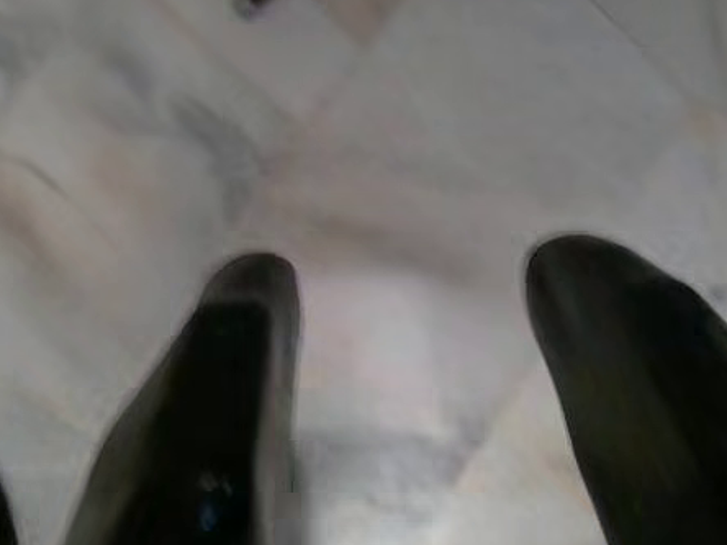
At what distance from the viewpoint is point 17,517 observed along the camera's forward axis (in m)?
0.629

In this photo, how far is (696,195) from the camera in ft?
2.399

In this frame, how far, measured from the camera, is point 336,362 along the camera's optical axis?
663mm

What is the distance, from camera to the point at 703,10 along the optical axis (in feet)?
2.705

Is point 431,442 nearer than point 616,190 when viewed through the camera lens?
Yes

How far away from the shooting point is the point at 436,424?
25.88 inches

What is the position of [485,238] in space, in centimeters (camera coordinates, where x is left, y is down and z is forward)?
(-12.6, -3.5, 68.8)

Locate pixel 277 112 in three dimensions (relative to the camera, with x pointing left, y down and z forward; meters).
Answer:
(0.090, -0.170, 0.704)

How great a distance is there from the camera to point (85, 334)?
2.158ft

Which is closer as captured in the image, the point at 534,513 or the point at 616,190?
the point at 534,513

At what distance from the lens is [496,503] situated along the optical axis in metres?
0.650

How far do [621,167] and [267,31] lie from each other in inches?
16.24

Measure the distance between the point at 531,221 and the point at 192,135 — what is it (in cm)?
36.6

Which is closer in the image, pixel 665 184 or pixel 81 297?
pixel 81 297

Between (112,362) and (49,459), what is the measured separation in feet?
0.353

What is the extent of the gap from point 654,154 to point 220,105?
0.476 metres

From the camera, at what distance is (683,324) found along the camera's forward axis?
72 mm
